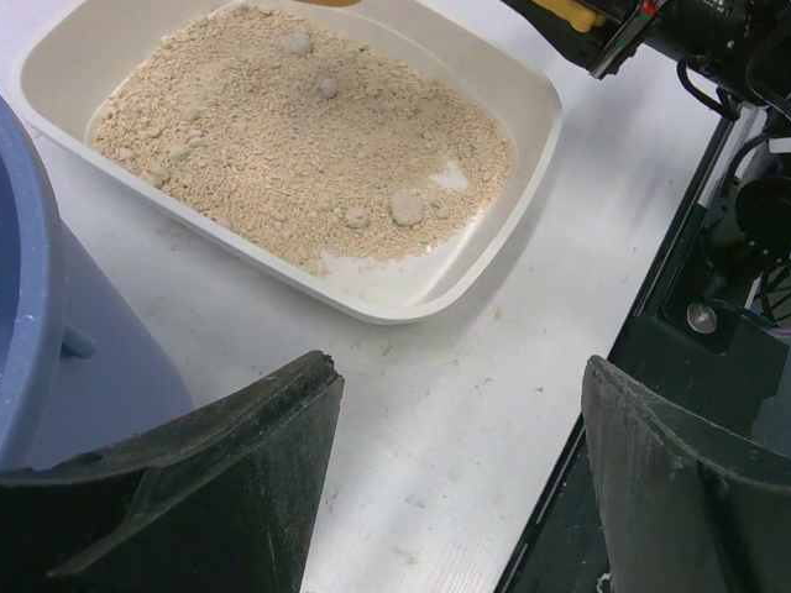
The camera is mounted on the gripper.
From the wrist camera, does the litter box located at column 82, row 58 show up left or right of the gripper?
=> Left, that's it.
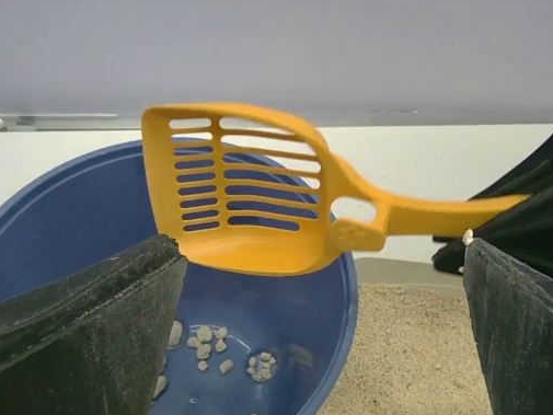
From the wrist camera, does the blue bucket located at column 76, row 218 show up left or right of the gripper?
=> Left, that's it.
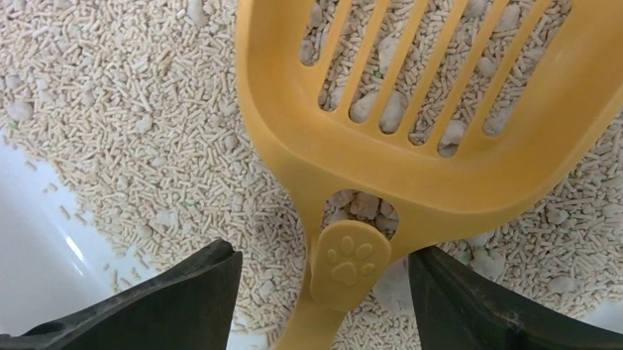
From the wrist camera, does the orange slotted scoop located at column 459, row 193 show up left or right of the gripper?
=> Right, that's it.
